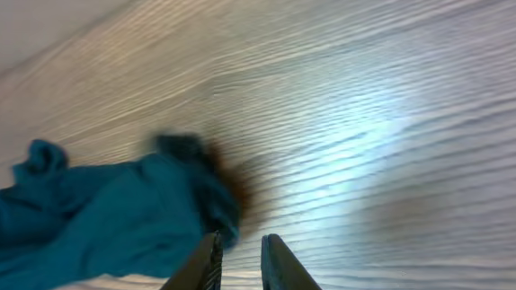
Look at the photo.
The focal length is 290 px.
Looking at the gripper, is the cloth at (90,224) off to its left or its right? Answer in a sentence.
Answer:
To line up with the cloth at (90,224), the gripper must shift left.
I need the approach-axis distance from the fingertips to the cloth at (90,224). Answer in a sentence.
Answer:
Ignoring sideways offset, the cloth at (90,224) is ahead of the fingertips along the gripper's axis by 21.4 cm.
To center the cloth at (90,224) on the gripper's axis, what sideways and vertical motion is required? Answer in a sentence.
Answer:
It's 18.9 cm to the left and 17.4 cm down in the gripper's frame.
